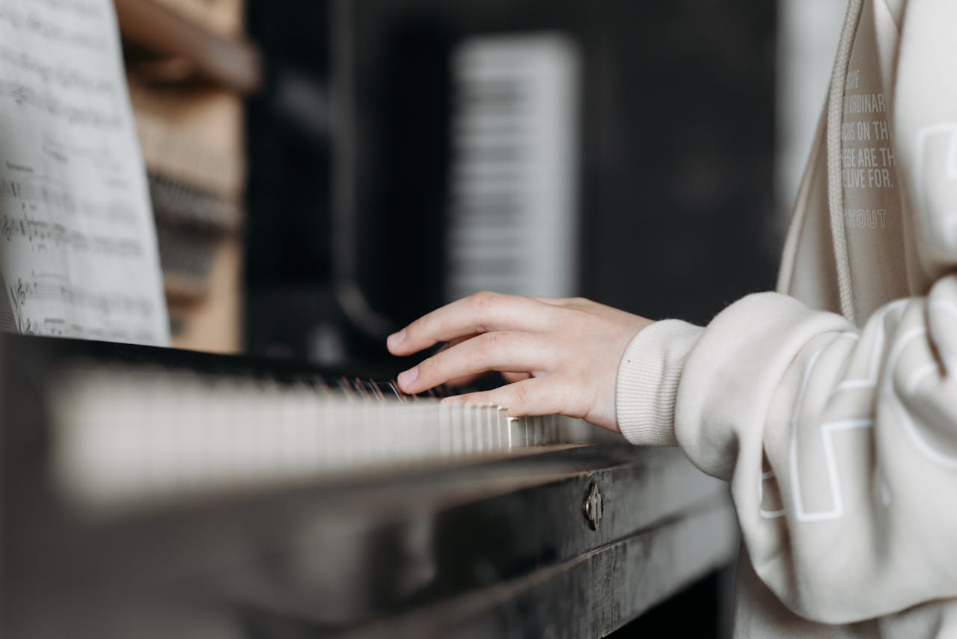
Which of the ribbed cuff seen at (652, 381) or the surface at (444, 524) is the shorter distance from the camera? Reply in plain English.
Answer:
The surface at (444, 524) is closest.
Estimate depth: the surface at (913, 140). Reply in plain English.
Answer:
84.6 centimeters.
Which lies at the greater depth: the surface at (937, 89) or the surface at (116, 159)? Reply in plain English.
Answer:
It's the surface at (116, 159).
